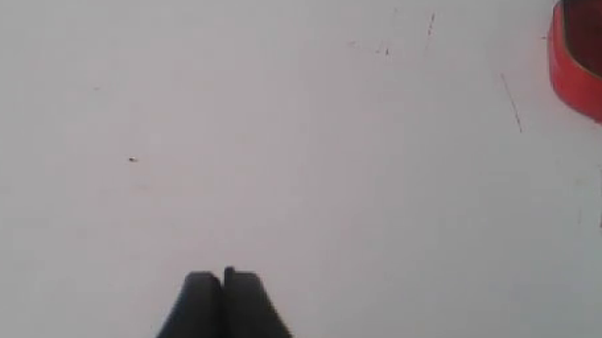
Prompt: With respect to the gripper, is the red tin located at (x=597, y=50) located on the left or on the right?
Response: Right

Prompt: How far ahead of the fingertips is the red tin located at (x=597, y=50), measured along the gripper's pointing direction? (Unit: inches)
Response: 8.5in

